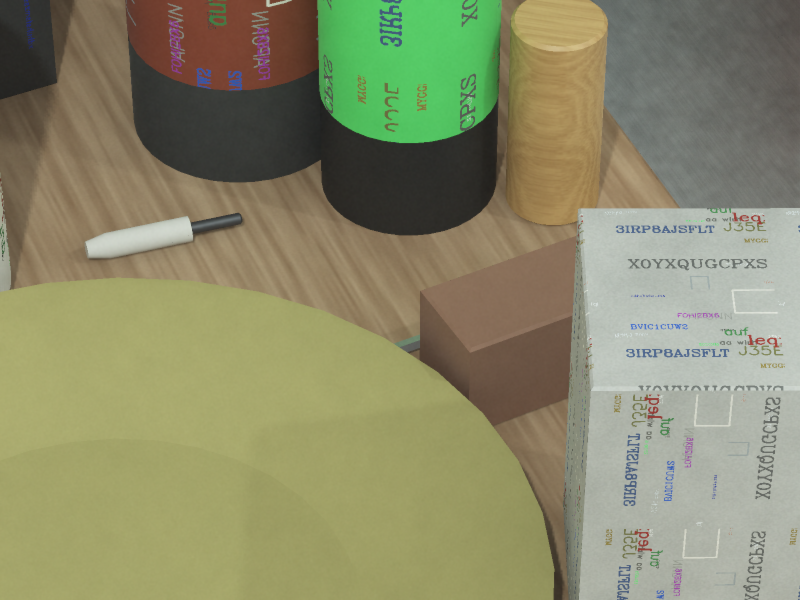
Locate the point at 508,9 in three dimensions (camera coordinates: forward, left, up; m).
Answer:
(1.165, -0.040, 0.106)

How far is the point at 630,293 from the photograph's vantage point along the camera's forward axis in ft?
2.849

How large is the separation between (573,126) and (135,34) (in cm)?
15.2

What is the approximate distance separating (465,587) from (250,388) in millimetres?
109

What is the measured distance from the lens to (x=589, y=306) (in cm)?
86.4

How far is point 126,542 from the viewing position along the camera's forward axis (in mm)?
959

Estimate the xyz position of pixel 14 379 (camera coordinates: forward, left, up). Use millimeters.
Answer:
(1001, 121, -25)

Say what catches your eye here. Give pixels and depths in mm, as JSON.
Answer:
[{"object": "plug", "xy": [154, 236], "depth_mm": 1059}]

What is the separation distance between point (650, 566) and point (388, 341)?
14.8 centimetres

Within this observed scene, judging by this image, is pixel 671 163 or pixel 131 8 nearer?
pixel 131 8

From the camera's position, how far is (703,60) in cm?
214.6

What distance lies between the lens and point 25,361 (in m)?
1.004

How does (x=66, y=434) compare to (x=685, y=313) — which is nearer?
(x=685, y=313)

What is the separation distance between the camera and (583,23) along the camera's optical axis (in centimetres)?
103.3

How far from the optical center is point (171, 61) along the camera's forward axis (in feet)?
3.492

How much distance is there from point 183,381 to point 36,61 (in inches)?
6.79

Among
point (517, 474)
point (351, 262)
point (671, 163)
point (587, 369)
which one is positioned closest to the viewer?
point (587, 369)

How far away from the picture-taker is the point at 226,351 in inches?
39.61
